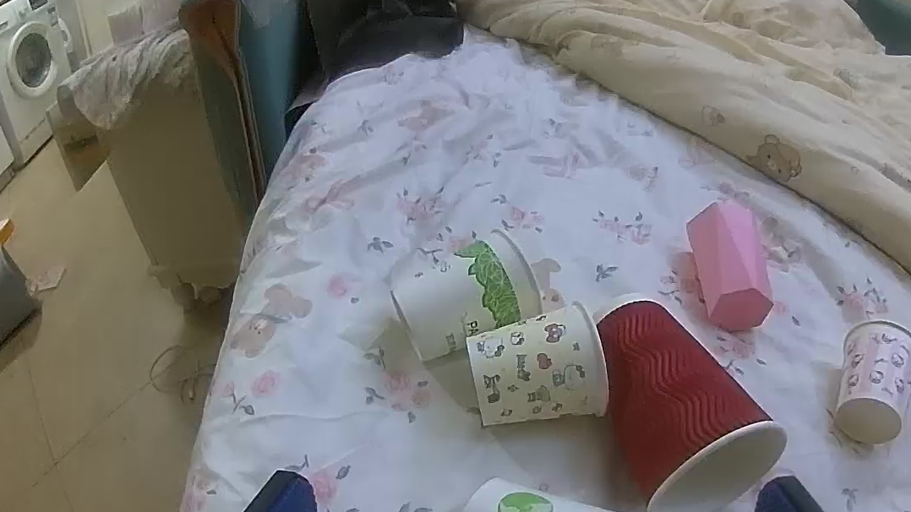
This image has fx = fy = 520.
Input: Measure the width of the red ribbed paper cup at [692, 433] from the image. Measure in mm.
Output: 71 mm
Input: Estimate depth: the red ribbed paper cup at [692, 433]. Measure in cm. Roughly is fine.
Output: 24 cm
